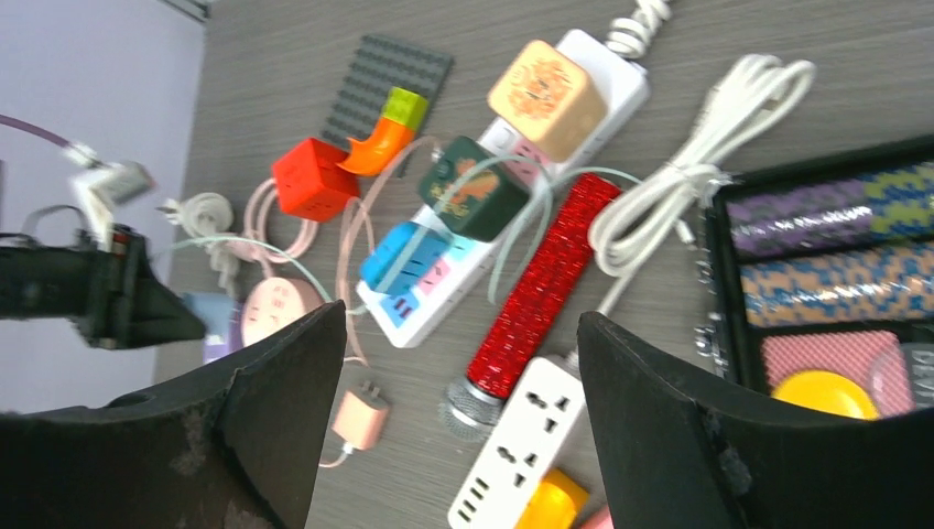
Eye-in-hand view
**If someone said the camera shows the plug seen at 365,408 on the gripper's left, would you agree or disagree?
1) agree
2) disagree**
1) agree

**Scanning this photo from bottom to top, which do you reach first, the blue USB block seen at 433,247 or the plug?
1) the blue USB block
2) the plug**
2) the plug

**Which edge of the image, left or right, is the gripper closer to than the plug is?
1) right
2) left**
1) right

